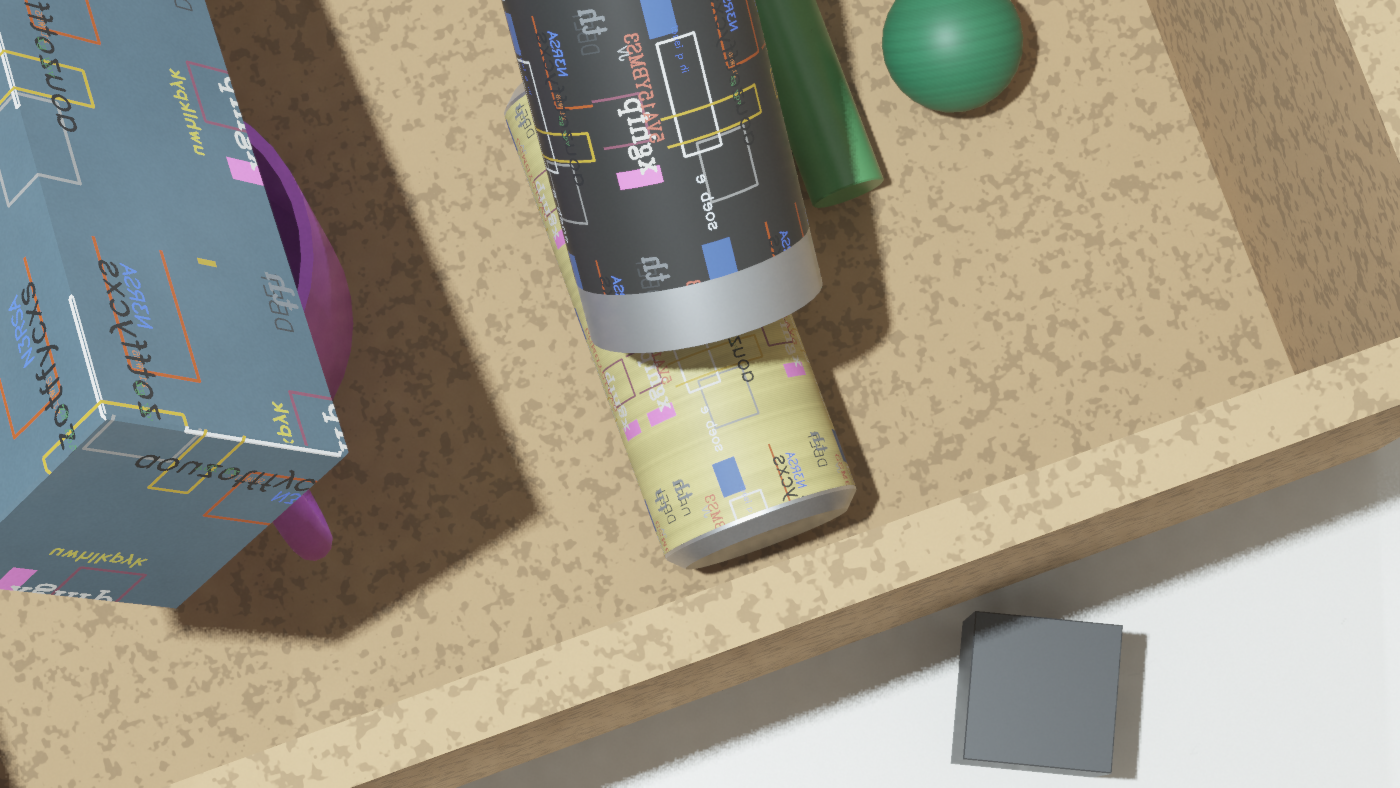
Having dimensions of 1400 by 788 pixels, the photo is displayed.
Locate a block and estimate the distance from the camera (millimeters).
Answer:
(1037,694), 824 millimeters

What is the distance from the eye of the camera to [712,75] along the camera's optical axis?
751mm

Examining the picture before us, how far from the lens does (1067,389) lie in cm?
87.1

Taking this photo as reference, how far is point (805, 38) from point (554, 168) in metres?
0.12

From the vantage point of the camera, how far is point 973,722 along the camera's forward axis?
823 mm

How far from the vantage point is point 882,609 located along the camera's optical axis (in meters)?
0.76

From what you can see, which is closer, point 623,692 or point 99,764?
point 623,692

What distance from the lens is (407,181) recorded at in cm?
87.8

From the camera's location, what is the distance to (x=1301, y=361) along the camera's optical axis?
86.0cm

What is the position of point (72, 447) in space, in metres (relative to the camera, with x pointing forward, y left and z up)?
(0.648, 0.126, -0.011)

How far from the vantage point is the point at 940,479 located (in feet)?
2.85

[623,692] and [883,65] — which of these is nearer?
[623,692]

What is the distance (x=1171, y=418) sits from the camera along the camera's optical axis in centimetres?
87.0

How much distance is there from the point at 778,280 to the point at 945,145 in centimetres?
12.9

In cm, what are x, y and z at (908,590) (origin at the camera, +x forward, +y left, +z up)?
(72.0, -4.7, -4.4)

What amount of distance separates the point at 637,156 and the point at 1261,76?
0.16 metres

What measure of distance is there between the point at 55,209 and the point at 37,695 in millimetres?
229

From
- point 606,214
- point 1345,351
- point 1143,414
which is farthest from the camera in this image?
point 1143,414
